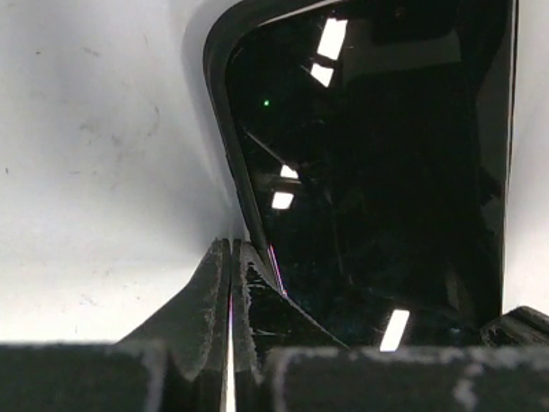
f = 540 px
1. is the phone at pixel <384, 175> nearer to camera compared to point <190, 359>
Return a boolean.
False
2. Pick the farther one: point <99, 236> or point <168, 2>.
Point <99, 236>.
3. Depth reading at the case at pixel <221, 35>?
11.4 centimetres.
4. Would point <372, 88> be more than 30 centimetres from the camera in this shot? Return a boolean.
False
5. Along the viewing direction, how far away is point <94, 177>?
12.5 centimetres.
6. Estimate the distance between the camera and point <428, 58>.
12.7 centimetres.
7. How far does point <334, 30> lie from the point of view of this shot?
11.6 centimetres.
